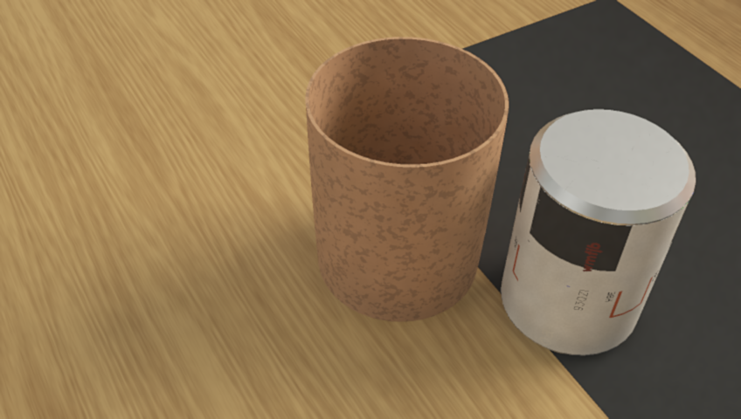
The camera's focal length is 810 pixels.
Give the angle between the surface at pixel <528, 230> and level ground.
90 degrees
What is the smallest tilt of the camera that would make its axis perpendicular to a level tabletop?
43 degrees
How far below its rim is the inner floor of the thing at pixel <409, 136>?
11.1cm
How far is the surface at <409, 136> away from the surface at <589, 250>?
13.9cm
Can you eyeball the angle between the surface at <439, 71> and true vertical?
0 degrees
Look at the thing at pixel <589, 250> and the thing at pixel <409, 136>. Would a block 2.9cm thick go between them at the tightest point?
nope
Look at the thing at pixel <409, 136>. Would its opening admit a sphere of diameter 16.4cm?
nope
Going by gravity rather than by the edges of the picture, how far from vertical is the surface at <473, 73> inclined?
0 degrees
